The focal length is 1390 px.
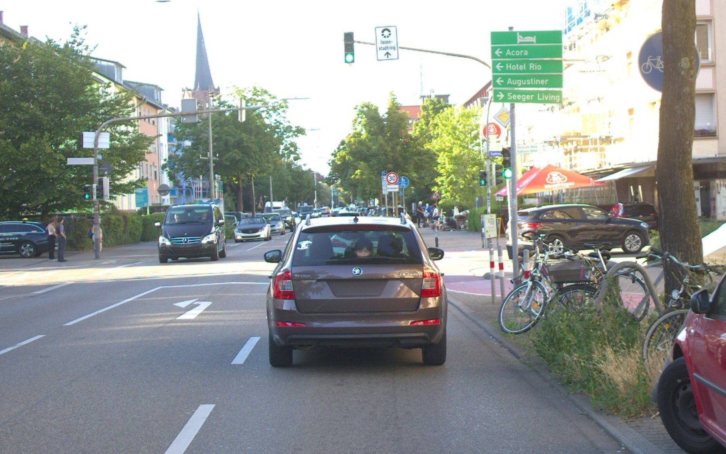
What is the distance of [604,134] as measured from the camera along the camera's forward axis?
74.2m

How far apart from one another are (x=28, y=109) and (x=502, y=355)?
49.7 meters

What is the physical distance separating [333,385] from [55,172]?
160ft

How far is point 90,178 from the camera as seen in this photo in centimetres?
6056

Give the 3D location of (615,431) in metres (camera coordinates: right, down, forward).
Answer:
(1.73, 1.39, 9.52)

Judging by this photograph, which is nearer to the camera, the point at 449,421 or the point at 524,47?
the point at 449,421

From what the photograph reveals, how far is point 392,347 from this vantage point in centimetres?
1235

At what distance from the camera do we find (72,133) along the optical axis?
59.9 meters

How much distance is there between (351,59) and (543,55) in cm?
1767

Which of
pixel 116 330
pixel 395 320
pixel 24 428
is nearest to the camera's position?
pixel 24 428

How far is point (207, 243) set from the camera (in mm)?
44178

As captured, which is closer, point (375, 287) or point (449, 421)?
point (449, 421)

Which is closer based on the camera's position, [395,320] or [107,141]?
[395,320]

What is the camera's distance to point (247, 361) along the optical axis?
14.2 meters

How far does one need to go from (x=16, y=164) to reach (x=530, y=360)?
48.4 m

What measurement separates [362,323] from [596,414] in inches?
103

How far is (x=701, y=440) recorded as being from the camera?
8235mm

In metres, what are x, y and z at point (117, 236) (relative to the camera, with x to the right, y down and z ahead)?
(-11.71, 0.45, 66.52)

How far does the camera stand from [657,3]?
57235 millimetres

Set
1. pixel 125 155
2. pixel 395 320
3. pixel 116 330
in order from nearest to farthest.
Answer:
pixel 395 320
pixel 116 330
pixel 125 155

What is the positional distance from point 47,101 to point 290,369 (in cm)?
5023

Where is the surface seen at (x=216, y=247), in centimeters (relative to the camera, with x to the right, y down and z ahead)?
(-468, 65, 4449)

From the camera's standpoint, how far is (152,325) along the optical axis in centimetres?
1909
